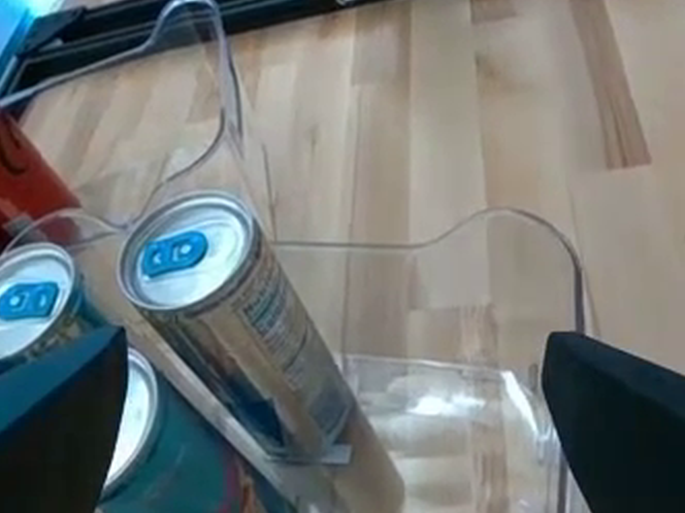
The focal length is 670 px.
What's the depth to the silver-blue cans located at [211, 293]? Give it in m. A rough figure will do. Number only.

0.22

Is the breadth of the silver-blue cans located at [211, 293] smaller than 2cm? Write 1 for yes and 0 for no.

0

